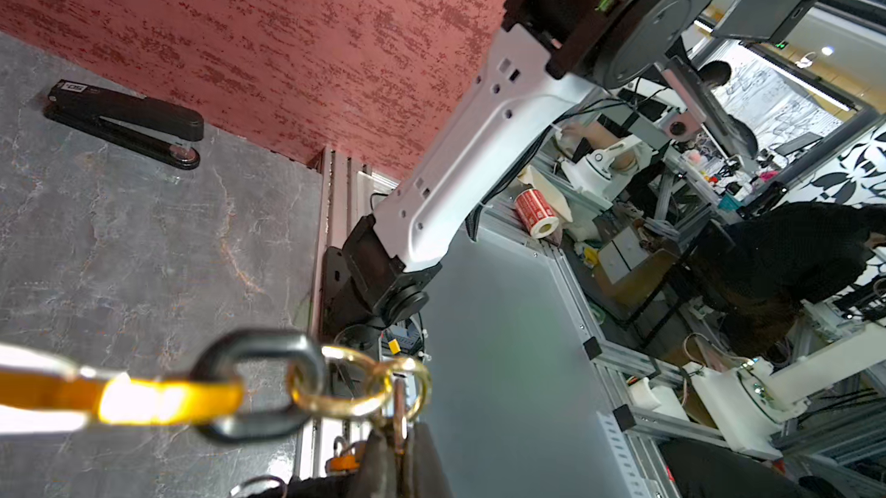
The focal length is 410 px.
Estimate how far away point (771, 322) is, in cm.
218.6
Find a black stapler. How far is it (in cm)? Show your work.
Location: (93, 109)
Edge pixels: (118, 144), (134, 96)
Size in pixels = √((134 - 118)² + (144 - 96)²) = 51 px
Actual size ≈ 5.4 cm
Distance = focal length · actual size / size in pixels = 410 · 5.4 / 51 = 43.4 cm
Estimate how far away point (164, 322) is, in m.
0.365
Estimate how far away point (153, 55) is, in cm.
57.0
